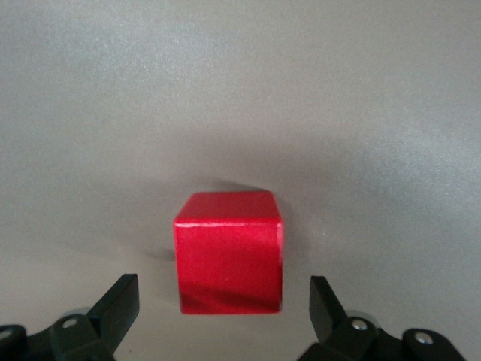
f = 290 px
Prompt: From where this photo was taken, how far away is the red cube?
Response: 13.1 centimetres

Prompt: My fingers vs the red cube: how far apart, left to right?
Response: 0.4 centimetres right

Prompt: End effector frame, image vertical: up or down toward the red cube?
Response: up

